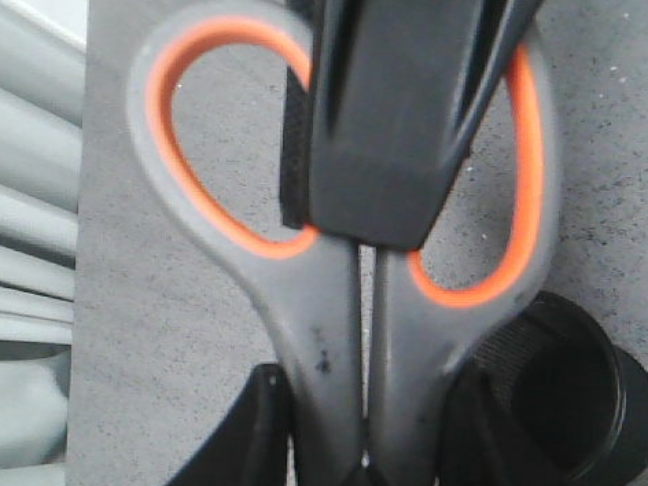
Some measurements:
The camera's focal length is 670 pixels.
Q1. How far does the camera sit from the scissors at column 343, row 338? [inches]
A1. I'd estimate 4.1 in.

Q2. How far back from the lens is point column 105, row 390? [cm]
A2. Looks like 61.0 cm.

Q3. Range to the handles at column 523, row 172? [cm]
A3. Estimated at 11.1 cm.

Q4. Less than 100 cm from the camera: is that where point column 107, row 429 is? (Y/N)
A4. Y.

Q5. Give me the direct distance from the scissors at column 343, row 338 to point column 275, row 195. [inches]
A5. They're about 18.7 in apart.

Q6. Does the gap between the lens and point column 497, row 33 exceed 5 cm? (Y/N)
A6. Y.

